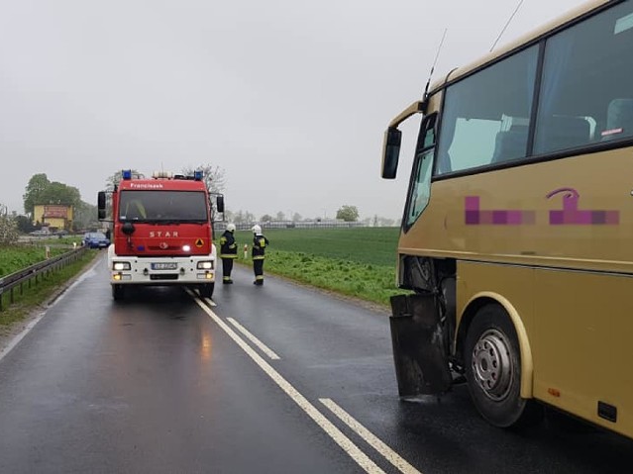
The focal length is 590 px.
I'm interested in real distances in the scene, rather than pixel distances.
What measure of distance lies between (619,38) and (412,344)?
9.98 ft

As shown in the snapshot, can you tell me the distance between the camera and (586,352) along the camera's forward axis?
3.73 m

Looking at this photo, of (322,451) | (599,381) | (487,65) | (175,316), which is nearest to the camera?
(599,381)

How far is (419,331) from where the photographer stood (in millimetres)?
5576

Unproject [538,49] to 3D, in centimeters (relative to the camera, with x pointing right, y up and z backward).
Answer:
(166, 140, -449)

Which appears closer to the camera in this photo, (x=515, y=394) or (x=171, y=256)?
(x=515, y=394)

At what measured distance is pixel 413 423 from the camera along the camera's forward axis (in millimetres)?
4973

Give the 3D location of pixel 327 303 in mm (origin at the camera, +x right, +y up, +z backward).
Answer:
(245, -1546, -13658)

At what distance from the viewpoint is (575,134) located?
3941 mm

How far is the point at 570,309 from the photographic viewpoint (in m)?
3.87

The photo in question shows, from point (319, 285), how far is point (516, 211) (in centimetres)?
1358

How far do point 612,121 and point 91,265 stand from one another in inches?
1111

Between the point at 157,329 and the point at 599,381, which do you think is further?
the point at 157,329

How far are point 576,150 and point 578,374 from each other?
1.43 m

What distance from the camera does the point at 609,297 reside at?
352 centimetres

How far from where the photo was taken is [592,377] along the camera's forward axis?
3698 mm

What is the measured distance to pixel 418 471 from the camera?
3.90 m

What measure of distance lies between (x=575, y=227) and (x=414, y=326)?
2.14 m

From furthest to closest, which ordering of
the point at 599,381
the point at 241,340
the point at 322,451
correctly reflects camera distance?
the point at 241,340 → the point at 322,451 → the point at 599,381

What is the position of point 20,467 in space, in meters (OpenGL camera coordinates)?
(-2.03, -1.58, -3.91)

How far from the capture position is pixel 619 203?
3.40 meters

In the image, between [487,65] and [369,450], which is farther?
[487,65]

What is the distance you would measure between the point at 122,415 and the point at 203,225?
28.6 ft
